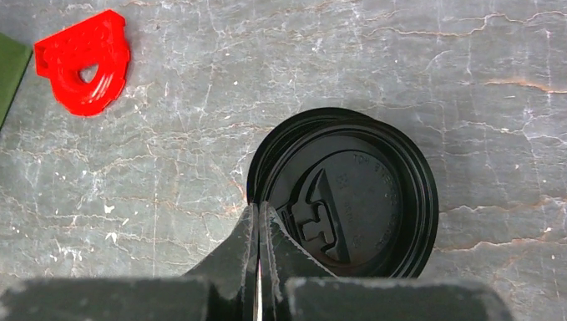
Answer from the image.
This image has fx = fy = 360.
If you stretched a string from the surface at x=317, y=2 straight to the surface at x=494, y=116, how long would it be?
(A) 58.8 cm
(B) 29.0 cm
(C) 7.0 cm
(D) 14.3 cm
Answer: D
Which is further into the scene, the surface at x=130, y=23 or the surface at x=329, y=185?
(A) the surface at x=130, y=23
(B) the surface at x=329, y=185
Answer: A
how far between the surface at x=493, y=6 and the surface at x=329, y=185
(A) 16.2 cm
(B) 5.0 cm
(C) 9.0 cm
(D) 2.8 cm
Answer: A
